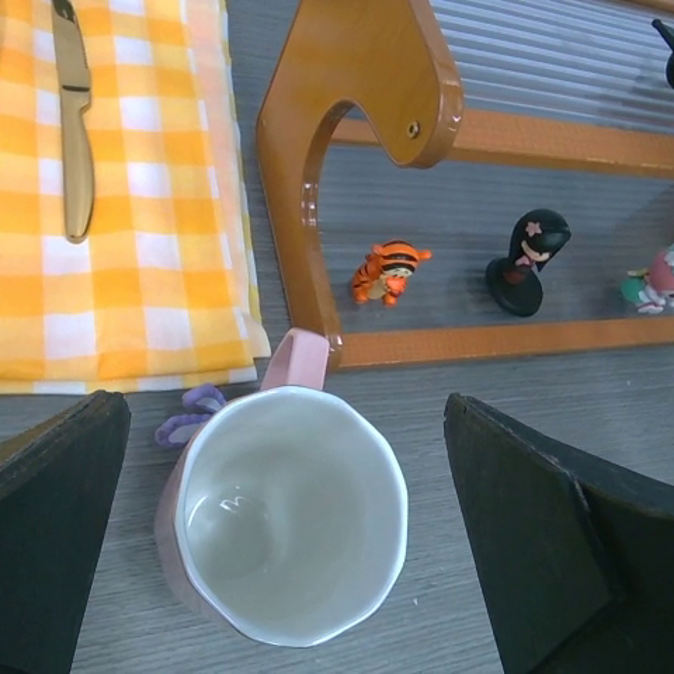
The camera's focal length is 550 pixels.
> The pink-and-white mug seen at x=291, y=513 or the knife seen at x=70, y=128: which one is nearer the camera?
the pink-and-white mug
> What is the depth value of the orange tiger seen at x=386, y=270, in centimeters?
30.5 cm
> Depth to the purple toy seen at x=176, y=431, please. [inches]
10.6 in
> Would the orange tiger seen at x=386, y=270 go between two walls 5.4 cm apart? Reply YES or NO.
YES
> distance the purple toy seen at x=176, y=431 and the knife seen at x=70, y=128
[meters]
0.202 m
